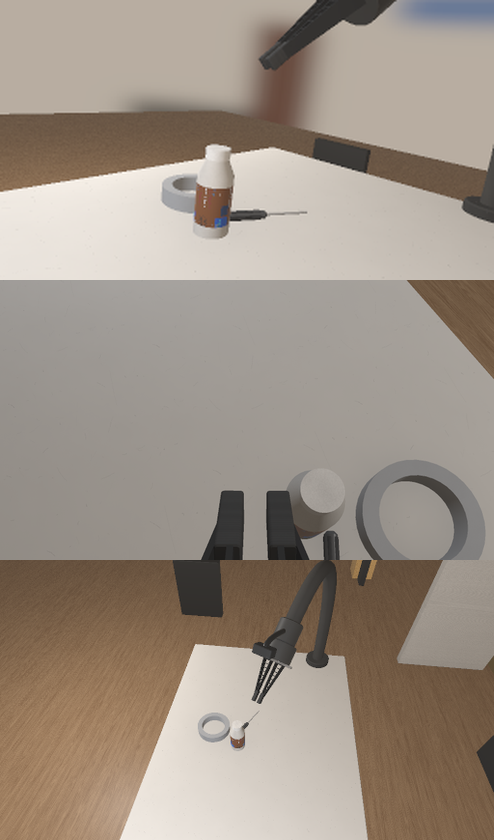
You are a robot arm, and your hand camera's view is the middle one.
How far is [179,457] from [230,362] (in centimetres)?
12.1

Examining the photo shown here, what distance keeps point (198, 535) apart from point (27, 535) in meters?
0.159

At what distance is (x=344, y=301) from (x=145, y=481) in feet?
1.016

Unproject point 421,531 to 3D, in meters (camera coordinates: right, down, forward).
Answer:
(0.161, 0.102, 0.338)

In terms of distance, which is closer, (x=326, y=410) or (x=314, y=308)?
(x=326, y=410)

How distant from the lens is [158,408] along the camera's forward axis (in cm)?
39.1

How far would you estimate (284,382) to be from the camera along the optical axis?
0.400 meters

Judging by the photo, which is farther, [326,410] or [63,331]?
[63,331]

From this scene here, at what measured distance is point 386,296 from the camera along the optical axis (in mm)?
443

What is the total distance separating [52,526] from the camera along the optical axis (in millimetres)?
346

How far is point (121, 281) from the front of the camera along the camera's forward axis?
1.509 ft

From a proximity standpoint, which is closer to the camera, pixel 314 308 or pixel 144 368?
pixel 144 368

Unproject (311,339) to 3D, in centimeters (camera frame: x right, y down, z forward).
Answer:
(7.5, -9.3, 42.1)

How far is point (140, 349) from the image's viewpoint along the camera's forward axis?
42.0cm

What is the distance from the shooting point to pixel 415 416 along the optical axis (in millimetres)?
381

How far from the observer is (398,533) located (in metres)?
0.337

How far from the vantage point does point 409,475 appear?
333 mm

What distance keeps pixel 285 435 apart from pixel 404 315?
0.211 meters

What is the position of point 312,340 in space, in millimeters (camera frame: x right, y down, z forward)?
(76, -92, 421)

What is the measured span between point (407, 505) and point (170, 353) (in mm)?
296

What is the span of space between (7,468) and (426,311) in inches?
19.41
